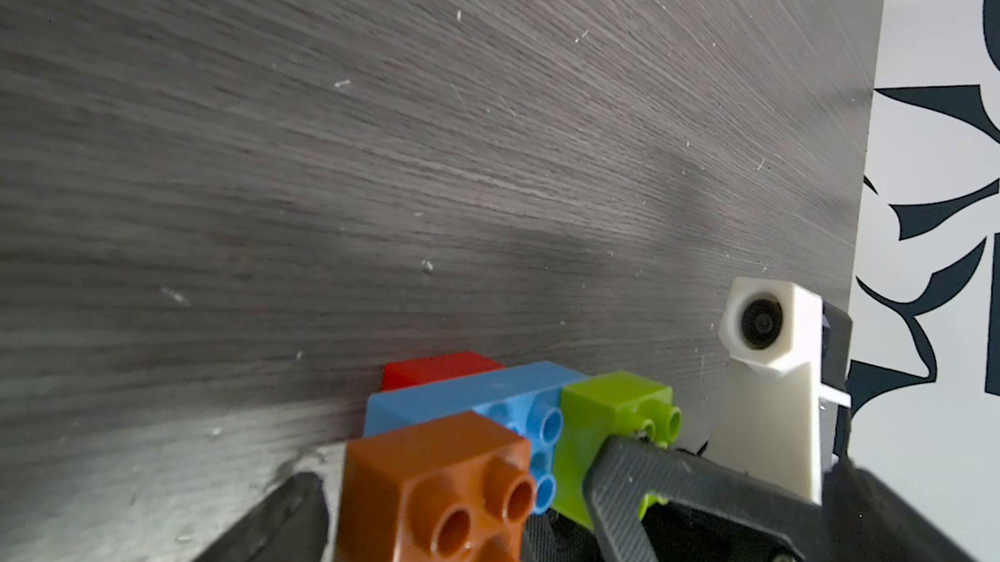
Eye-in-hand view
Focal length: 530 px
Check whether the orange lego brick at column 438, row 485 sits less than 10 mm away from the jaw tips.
nope
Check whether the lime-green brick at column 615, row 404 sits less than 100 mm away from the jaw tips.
yep
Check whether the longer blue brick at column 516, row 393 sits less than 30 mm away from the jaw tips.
nope
